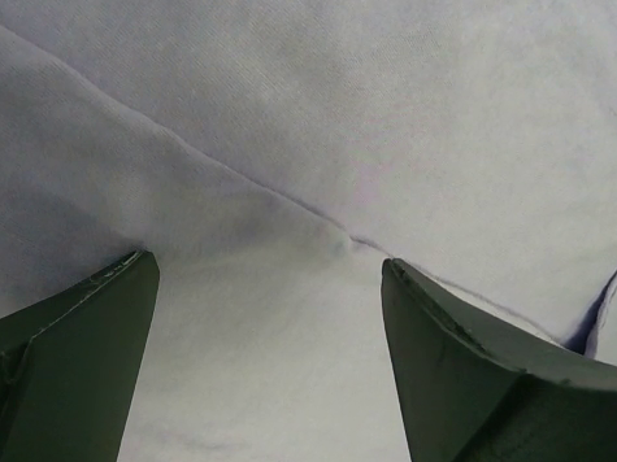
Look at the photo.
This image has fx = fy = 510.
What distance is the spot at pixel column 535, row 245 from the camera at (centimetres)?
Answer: 25.4 centimetres.
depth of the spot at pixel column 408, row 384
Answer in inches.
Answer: 4.7 inches.
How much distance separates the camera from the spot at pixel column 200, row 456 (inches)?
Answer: 8.3 inches.
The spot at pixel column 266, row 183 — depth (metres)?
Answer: 0.155 metres.
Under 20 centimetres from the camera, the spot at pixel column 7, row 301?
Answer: Yes.
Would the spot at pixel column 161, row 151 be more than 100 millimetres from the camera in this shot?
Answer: Yes.
